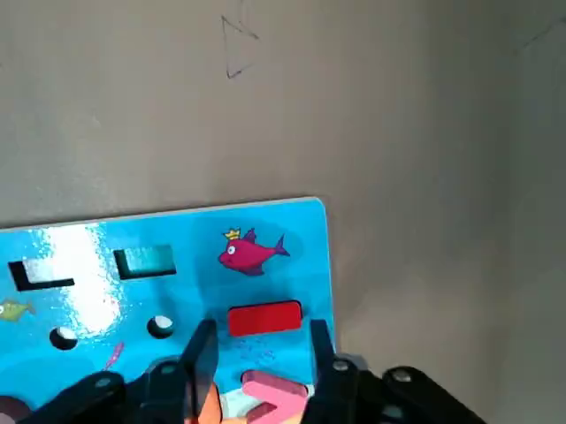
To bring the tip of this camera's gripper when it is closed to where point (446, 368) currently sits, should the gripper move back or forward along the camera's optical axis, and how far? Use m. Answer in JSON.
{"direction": "forward", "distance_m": 0.023}

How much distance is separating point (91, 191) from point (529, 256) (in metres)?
0.204

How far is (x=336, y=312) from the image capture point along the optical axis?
0.547ft

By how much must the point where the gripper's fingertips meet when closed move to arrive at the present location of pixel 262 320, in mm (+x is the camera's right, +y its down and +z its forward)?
(-2, -6, 2)

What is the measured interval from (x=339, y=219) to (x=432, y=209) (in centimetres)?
4.3

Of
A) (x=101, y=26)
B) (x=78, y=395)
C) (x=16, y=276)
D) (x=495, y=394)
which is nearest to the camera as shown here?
(x=78, y=395)

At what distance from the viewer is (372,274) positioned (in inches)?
6.40

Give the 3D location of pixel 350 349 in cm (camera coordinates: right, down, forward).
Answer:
(3.4, 6.9, 17.3)

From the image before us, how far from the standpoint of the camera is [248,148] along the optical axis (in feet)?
0.473

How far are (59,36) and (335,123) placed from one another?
0.112m

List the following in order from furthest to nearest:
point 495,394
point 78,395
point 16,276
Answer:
1. point 495,394
2. point 16,276
3. point 78,395

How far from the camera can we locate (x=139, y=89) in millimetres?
135

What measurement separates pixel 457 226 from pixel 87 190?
16.6 cm

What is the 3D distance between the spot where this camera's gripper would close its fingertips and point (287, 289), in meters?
0.022

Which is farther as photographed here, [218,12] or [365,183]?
[365,183]

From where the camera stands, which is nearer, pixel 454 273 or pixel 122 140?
pixel 122 140

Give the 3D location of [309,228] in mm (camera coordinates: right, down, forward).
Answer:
(11, 7, 152)

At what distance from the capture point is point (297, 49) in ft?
0.443

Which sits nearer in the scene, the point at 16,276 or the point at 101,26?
the point at 101,26

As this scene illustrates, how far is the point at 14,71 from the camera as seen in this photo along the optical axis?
0.430 feet

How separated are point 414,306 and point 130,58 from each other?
167 millimetres

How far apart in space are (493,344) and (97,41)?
0.754ft

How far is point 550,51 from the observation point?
14.1cm

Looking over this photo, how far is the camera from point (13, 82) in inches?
5.20

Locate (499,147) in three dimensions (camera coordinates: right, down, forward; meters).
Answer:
(0.095, -0.030, 0.150)

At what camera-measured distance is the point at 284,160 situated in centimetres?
14.6

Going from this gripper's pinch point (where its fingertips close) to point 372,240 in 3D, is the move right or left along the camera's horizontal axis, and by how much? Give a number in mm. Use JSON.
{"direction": "right", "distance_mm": 49}
